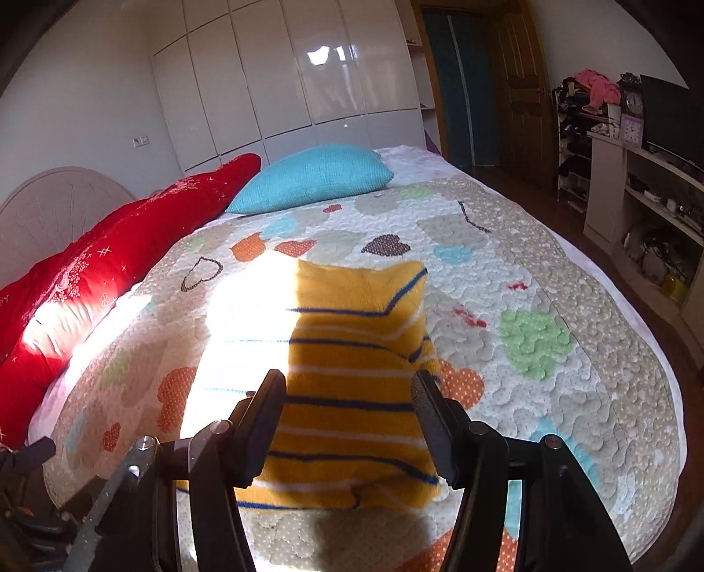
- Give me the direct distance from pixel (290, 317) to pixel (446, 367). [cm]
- Looks like 14.3 centimetres.
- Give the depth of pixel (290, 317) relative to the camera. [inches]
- Looks like 9.0 inches.
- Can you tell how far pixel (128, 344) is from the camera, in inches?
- 14.4 inches or so.
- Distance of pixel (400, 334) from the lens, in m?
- 0.200 metres from the camera.
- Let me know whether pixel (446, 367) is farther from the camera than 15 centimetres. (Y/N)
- Y
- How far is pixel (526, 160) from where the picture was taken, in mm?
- 2000 millimetres or so.
